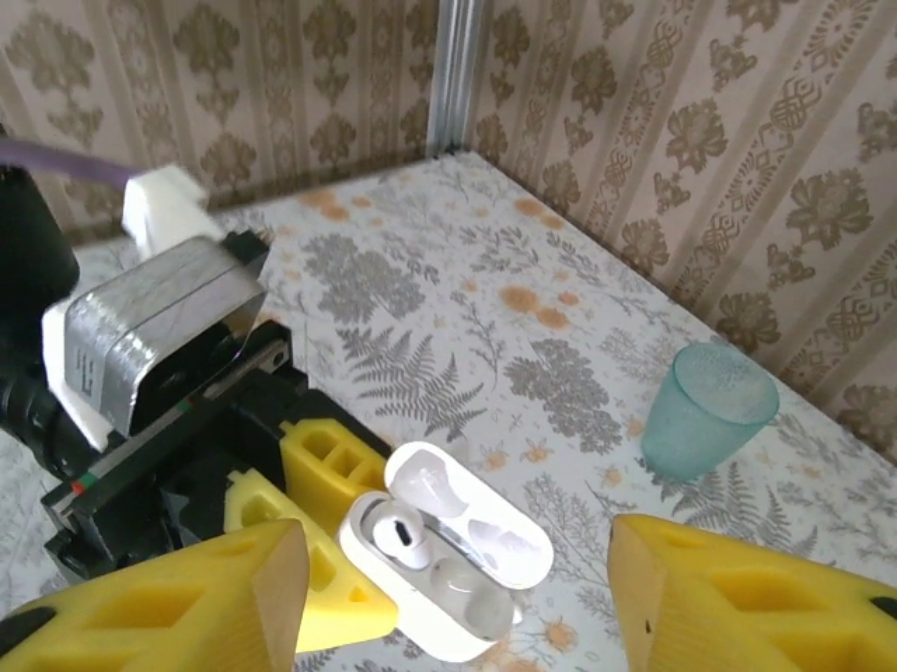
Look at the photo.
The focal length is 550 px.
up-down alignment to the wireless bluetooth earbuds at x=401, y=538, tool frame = 5.0 cm down
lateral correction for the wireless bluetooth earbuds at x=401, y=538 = Left
